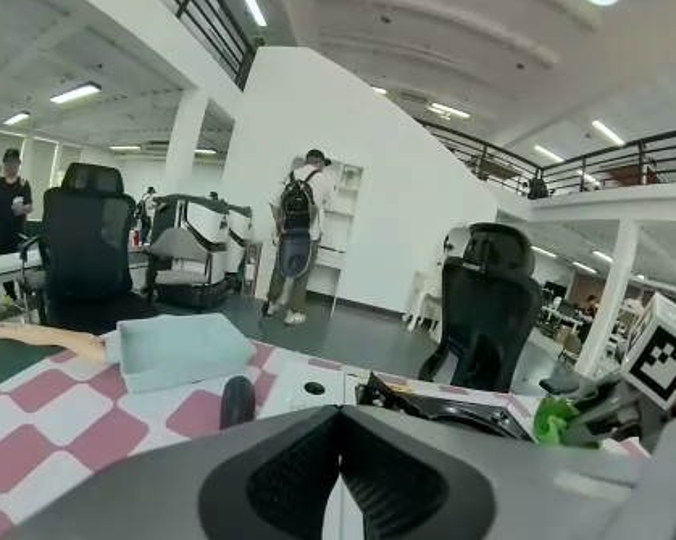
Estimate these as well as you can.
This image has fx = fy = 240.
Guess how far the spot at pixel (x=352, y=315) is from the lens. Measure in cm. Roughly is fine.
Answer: 300 cm
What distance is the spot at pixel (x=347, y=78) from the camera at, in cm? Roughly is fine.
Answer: 290 cm
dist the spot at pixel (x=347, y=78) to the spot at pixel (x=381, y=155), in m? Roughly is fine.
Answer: 1.24 m
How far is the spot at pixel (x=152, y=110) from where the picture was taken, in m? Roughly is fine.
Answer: 3.06 m
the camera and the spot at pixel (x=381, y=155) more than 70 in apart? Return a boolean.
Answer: True
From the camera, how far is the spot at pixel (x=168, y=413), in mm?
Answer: 227 mm
